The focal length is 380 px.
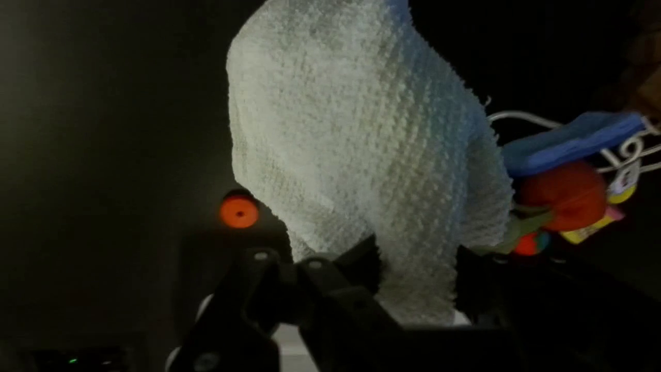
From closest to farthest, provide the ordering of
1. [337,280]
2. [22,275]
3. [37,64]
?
[337,280]
[37,64]
[22,275]

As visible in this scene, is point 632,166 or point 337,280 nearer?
point 337,280

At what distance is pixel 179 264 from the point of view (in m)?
0.417

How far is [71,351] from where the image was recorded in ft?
1.531

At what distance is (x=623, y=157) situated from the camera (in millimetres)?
361

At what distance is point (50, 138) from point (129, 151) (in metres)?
0.062

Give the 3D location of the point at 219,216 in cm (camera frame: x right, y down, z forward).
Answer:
(-11.6, 3.0, 39.0)

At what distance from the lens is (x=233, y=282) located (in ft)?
0.362

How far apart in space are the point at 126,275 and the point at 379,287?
1.223 feet

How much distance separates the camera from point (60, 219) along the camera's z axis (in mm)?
370

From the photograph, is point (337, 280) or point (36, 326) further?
point (36, 326)

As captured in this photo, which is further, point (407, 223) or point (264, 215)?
point (264, 215)

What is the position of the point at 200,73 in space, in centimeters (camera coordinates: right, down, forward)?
(-10.8, -9.5, 31.2)

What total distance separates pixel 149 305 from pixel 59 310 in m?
0.097

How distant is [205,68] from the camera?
311mm

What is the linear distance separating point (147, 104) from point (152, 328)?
29.1 centimetres

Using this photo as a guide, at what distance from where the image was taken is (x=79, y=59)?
11.64 inches

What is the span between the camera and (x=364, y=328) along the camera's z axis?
84 mm

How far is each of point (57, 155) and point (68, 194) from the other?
0.041 meters

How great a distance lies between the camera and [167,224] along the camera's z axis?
0.388 m

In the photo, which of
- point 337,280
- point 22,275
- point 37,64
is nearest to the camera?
point 337,280

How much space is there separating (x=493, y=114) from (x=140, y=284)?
0.416 meters

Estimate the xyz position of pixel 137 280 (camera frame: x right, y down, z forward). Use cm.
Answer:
(-21.7, 10.4, 42.3)
